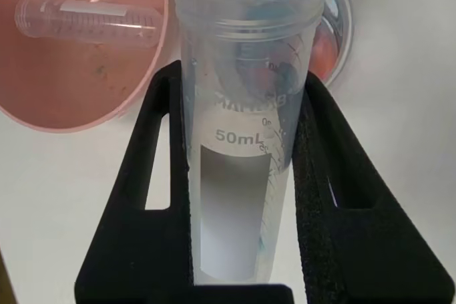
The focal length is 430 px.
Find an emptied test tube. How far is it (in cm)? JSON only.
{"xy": [92, 22], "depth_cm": 29.7}
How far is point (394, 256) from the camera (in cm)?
6.9
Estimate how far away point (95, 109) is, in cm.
31.7
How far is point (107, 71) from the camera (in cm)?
33.5
